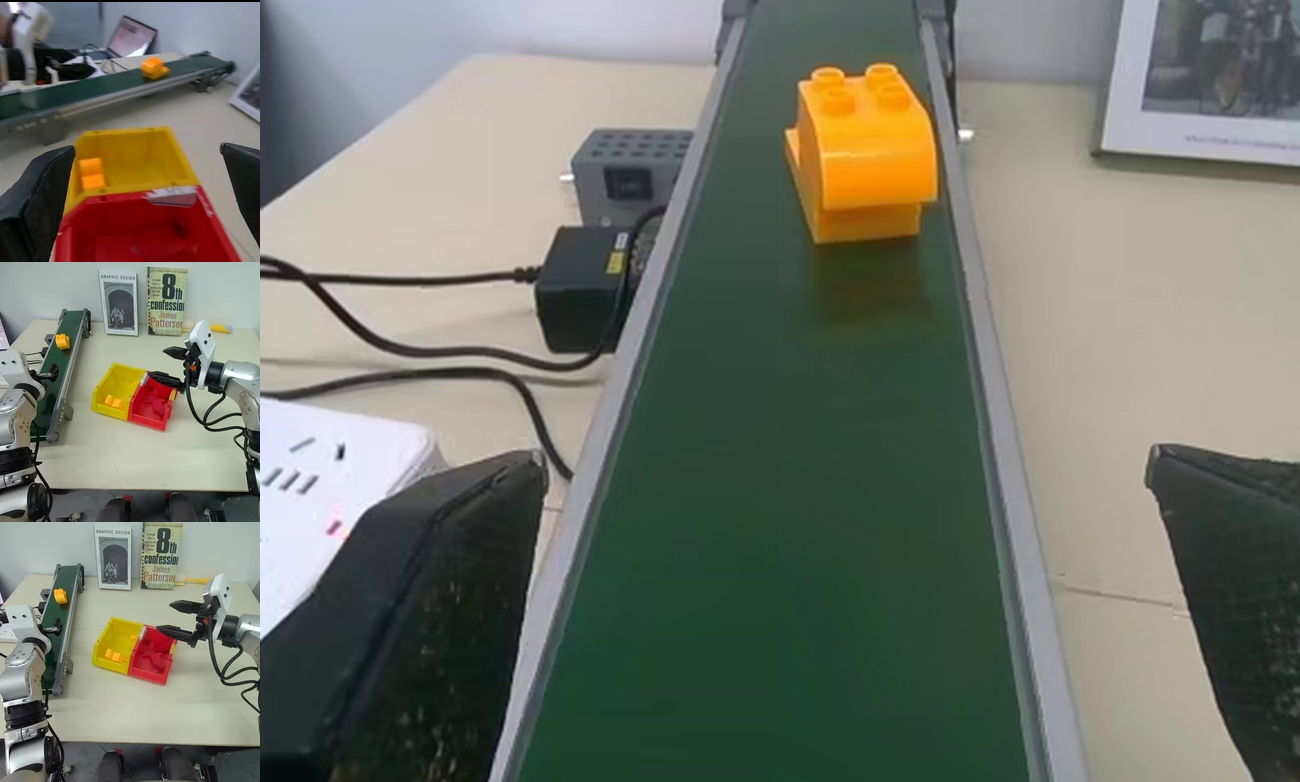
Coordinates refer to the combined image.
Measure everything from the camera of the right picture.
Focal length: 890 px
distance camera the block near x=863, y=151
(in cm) 25.8 cm
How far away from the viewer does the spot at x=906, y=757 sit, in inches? 5.7 in
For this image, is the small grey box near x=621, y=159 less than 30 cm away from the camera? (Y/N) N
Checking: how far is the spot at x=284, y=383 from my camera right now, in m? 0.356 m
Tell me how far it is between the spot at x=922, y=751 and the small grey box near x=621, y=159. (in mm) 349 mm
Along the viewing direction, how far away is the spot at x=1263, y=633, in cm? 7.9 cm
